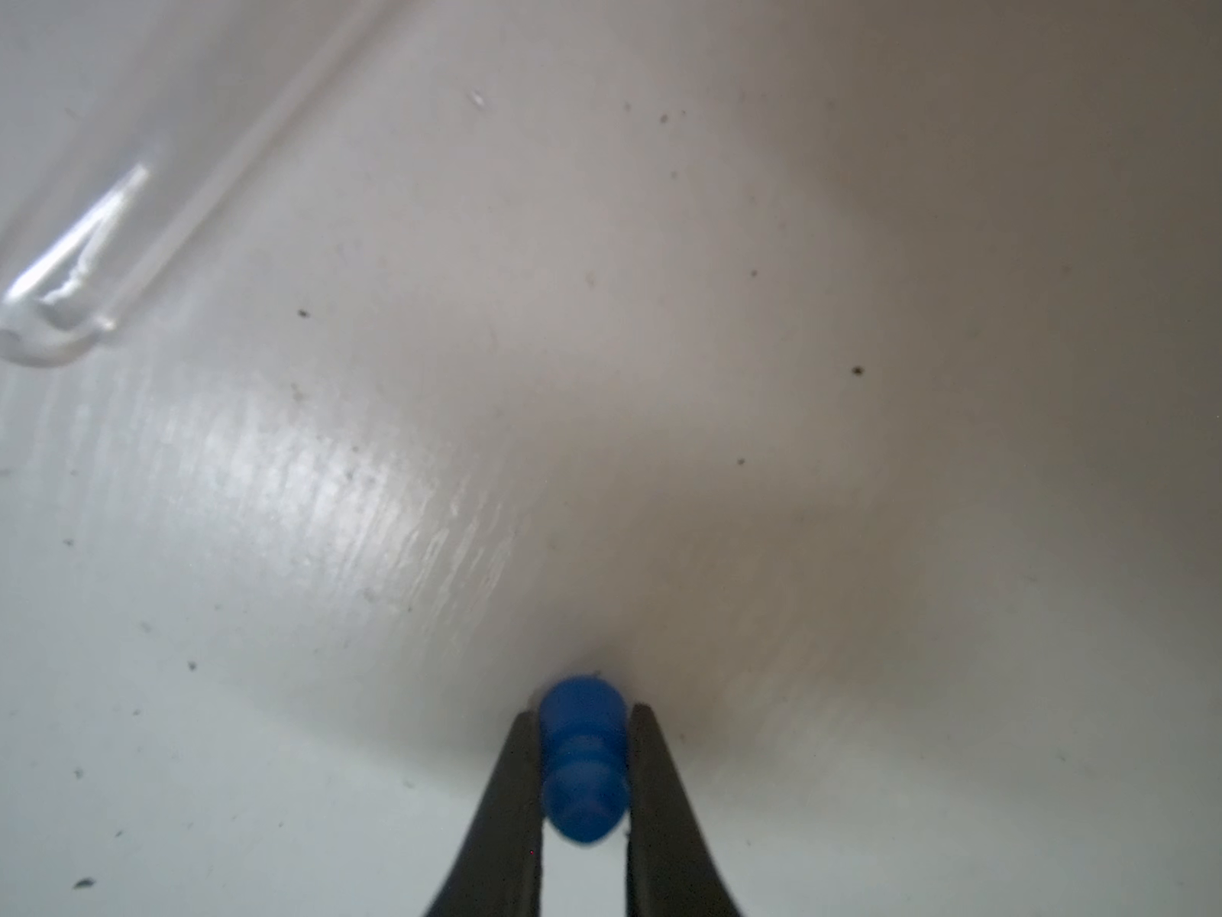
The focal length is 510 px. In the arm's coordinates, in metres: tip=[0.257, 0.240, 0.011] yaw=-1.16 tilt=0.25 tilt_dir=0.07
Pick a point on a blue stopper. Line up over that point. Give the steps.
Blue stopper: at (582, 708)
Where the gripper would land: (574, 741)
Offset right in the picture ≈ 0.001 m
Offset up in the picture ≈ 0.008 m
Picture right, in the arm's axes = (cos(yaw), sin(yaw)) = (cos(-1.16), sin(-1.16)) = (0.399, -0.917)
Picture up, in the arm's axes = (-sin(yaw), cos(yaw)) = (0.917, 0.399)
Move = offset right * picture right + offset up * picture up = 0.001 * (0.399, -0.917) + 0.008 * (0.917, 0.399) = (0.008, 0.002) m
New position = tip + move = (0.257, 0.240) + (0.008, 0.002) = (0.265, 0.242) m
Length of the move = sqrt(0.008^2 + 0.002^2) = 0.008 m
Already lined up (within 0.02 m)? 0.008 < 0.02, so yes
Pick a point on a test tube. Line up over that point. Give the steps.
Test tube: at (231, 65)
Where the gripper would land: (574, 741)
Offset right in the picture ≈ -0.046 m
Offset up in the picture ≈ 0.102 m
Picture right, in the arm's axes = (cos(yaw), sin(yaw)) = (cos(-1.16), sin(-1.16)) = (0.399, -0.917)
Picture up, in the arm's axes = (-sin(yaw), cos(yaw)) = (0.917, 0.399)
Move = offset right * picture right + offset up * picture up = -0.046 * (0.399, -0.917) + 0.102 * (0.917, 0.399) = (0.075, 0.083) m
New position = tip + move = (0.257, 0.240) + (0.075, 0.083) = (0.332, 0.323) m
Length of the move = sqrt(0.075^2 + 0.083^2) = 0.112 m
Already lined up (within 0.02 m)? 0.112 >= 0.02, so no
